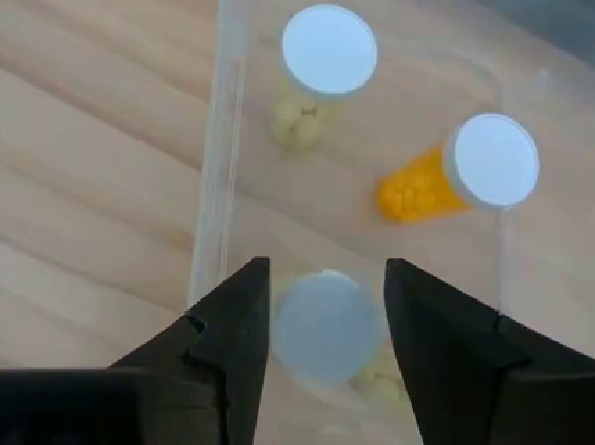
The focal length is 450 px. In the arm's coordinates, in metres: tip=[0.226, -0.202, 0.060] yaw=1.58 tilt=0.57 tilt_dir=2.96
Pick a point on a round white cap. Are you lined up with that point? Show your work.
Round white cap: at (326, 322)
Spot straight below the gripper: (333, 274)
Error right in the image ≈ -0.003 m
Error up in the image ≈ -0.011 m
Image right, in the arm's axes = (cos(yaw), sin(yaw)) = (cos(1.58), sin(1.58)) = (-0.009, 1.000)
Image up, in the arm's axes = (-sin(yaw), cos(yaw)) = (-1.000, -0.009)
Move = error right × image right + error up × image up = -0.003 × (-0.009, 1.000) + (-0.011) × (-1.000, -0.009) = (0.011, -0.003) m
New position = tip + move = (0.226, -0.202) + (0.011, -0.003) = (0.237, -0.205) m
Distance to move = √(0.011² + (-0.003)²) = 0.011 m
Lined up (within 0.02 m)? 0.011 < 0.02, so yes
